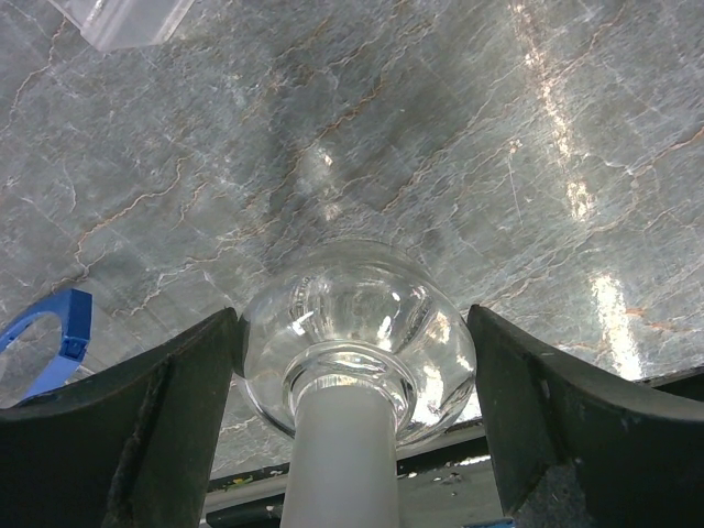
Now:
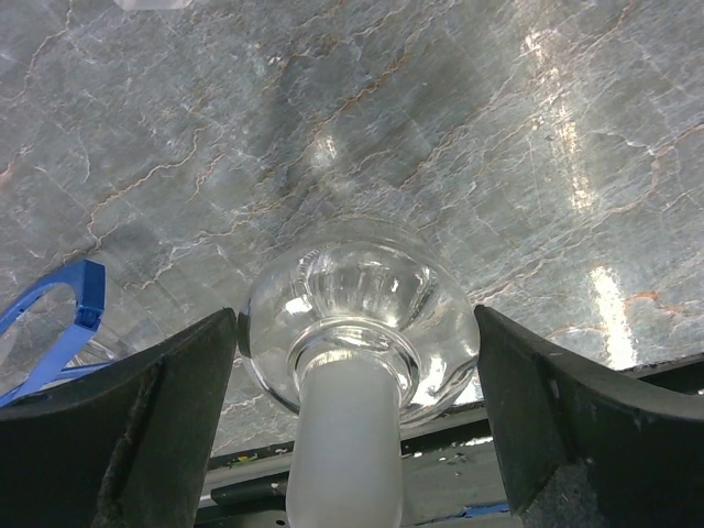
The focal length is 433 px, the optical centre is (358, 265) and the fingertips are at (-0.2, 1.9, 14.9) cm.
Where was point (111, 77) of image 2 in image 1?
[94, 110]
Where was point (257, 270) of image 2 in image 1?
[245, 294]
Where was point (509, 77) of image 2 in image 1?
[485, 102]
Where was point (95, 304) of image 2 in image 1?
[80, 334]
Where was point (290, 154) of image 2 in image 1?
[273, 181]
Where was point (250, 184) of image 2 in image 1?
[234, 211]
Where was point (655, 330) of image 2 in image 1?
[643, 347]
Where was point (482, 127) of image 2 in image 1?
[461, 150]
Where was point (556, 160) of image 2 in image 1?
[535, 181]
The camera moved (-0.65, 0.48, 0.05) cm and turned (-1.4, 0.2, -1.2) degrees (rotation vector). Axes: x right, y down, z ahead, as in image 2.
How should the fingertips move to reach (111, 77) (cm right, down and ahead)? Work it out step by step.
Same point in image 1: (94, 110)
Lens distortion: small
Without the rotation = (94, 110) rotated by (1.4, -0.2, 1.2) degrees = (93, 92)
Disparity in x = 93 - 111 = -18 px
Pixels from centre = 93 - 358 = -265 px
Depth = (focal length * move right - pixels from centre * move ahead) / disparity = (433 * (-0.65) - (-265) * 0.05) / (-18) = (-281.45 - (-13.25)) / (-18) = -268.2 / (-18) = 14.9 cm
Right of the camera: about -8.6 cm
Down from the camera: about -6.6 cm
Offset = (right, down, depth) - fingertips = (-8.6, -6.6, 14.9) - (-0.2, 1.9, 14.9) = (-8.4, -8.5, 0.0) cm
Between the fingers? no
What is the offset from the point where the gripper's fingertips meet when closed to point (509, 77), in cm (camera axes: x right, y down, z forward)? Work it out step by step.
Same point in image 1: (485, 102)
Lens distortion: small
Without the rotation = (485, 102) rotated by (1.4, -0.2, 1.2) degrees = (488, 93)
Disparity in x = 488 - 509 = -21 px
Pixels from centre = 488 - 358 = 130 px
Depth = (focal length * move right - pixels from centre * move ahead) / disparity = (433 * (-0.65) - 130 * 0.05) / (-21) = (-281.45 - 6.5) / (-21) = -287.95 / (-21) = 13.7 cm
Right of the camera = (x - centre x) * depth / focal length = (509 - 358) * 13.7 / 433 = 4.8 cm
Down from the camera = (y - centre y) * depth / focal length = (77 - 265) * 13.7 / 433 = -5.9 cm
Offset = (right, down, depth) - fingertips = (4.8, -5.9, 13.7) - (-0.2, 1.9, 14.9) = (5.0, -7.8, -1.2) cm
Between the fingers? no
